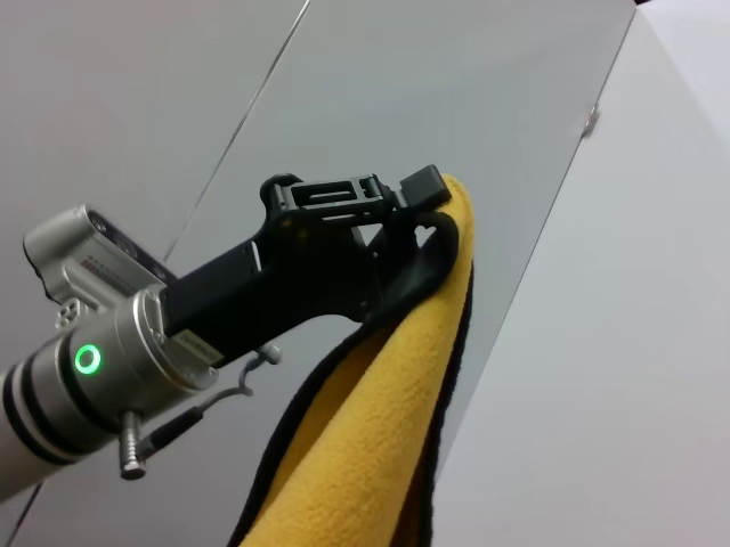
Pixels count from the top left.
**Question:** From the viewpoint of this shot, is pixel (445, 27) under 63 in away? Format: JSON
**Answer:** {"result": true}

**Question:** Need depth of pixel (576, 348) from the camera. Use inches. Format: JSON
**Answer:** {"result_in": 28.6}

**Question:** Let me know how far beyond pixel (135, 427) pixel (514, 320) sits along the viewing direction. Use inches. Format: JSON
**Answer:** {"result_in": 20.6}

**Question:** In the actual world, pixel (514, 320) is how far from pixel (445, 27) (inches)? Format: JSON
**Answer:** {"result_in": 13.8}

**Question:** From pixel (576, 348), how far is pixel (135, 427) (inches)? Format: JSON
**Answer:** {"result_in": 20.9}

